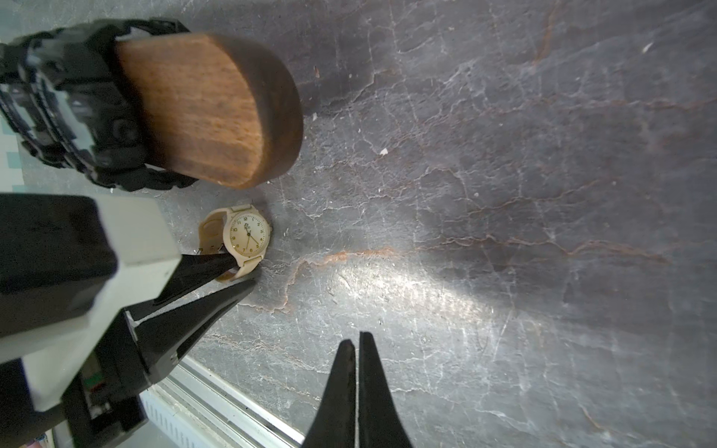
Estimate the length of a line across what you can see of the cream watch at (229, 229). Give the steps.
True size ≈ 4.9 cm
Endpoints: (216, 209), (253, 268)
Size in pixels = √((253 - 216)² + (268 - 209)²) = 70 px
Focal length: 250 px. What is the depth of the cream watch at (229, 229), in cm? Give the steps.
Distance = focal length · true size / size in pixels = 250 · 4.9 / 70 = 17.5 cm
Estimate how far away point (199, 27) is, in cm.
20.1
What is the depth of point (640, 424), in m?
0.112
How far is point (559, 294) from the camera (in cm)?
11.9
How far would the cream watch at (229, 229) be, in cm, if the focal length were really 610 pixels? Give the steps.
Distance = focal length · true size / size in pixels = 610 · 4.9 / 70 = 42.7 cm
